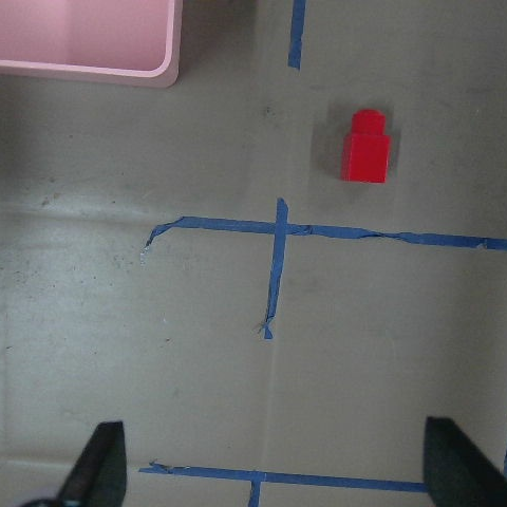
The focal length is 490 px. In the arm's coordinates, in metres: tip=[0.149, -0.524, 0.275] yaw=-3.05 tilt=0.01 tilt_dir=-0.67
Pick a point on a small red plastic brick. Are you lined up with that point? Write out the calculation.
Small red plastic brick: pixel (365, 145)
Going straight down, the gripper lands at: (252, 285)
Error right in the image ≈ 0.091 m
Error up in the image ≈ 0.118 m
Image right, in the arm's axes = (cos(yaw), sin(yaw)) = (cos(-3.05), sin(-3.05)) = (-0.996, -0.091)
Image up, in the arm's axes = (-sin(yaw), cos(yaw)) = (0.091, -0.996)
Move = error right × image right + error up × image up = 0.091 × (-0.996, -0.091) + 0.118 × (0.091, -0.996) = (-0.080, -0.126) m
Goal = tip + move = (0.149, -0.524) + (-0.080, -0.126) = (0.069, -0.650) m
Distance to move = √((-0.080)² + (-0.126)²) = 0.149 m
Lined up (within 0.02 m)? 0.149 ≥ 0.02, so no
